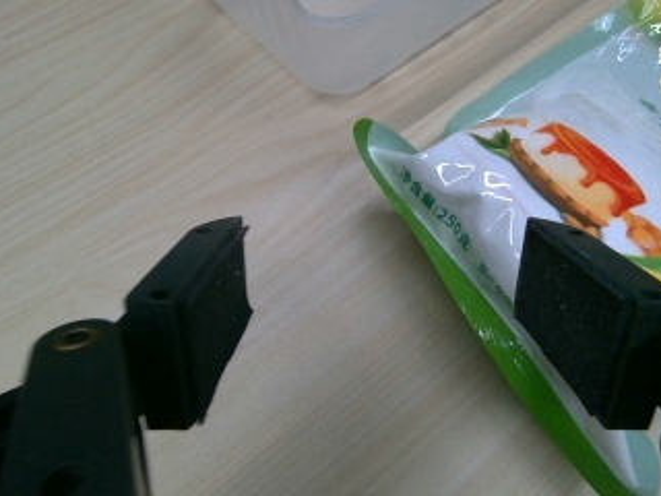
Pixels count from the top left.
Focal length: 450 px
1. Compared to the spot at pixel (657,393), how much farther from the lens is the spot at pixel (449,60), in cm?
~15.7 cm
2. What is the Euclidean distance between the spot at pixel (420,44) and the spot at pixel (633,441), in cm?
~19.0 cm
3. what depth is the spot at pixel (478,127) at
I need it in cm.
~16.2 cm
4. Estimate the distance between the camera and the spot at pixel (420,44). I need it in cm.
~22.1 cm
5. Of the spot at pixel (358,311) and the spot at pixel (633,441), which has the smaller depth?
the spot at pixel (633,441)
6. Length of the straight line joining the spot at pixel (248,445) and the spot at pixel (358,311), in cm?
~6.2 cm
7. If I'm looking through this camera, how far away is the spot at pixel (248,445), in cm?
~16.0 cm
